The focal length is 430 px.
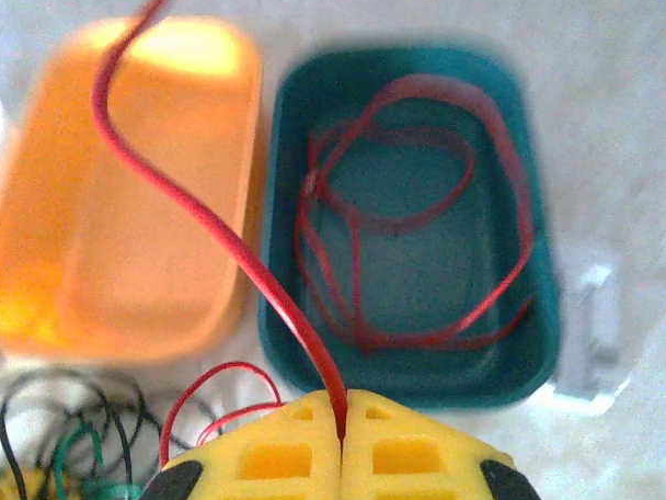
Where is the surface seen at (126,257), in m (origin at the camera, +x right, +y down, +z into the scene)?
(-0.155, 0.005, 0.323)

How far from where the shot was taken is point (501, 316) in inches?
11.14

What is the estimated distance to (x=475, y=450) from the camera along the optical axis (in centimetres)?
6.6

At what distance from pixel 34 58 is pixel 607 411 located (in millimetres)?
555

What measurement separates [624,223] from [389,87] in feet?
0.664

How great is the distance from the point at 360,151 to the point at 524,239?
14.5cm

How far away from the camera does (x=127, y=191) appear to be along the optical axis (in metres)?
0.344

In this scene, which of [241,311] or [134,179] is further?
[134,179]

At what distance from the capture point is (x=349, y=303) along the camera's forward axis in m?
0.301

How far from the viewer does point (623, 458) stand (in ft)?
0.843

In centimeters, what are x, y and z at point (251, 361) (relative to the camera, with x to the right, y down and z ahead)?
(-5.6, 7.6, 29.4)

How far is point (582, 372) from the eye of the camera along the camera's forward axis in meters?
0.257

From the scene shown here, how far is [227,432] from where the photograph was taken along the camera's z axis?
0.277 m

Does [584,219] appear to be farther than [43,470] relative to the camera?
Yes

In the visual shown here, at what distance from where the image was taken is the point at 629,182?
325 millimetres

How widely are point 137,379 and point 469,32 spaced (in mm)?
396

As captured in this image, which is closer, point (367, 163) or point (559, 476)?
point (559, 476)

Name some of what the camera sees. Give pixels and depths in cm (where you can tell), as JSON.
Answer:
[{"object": "red strand", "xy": [242, 252]}, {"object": "teal tray", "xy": [540, 347], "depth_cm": 23.0}]
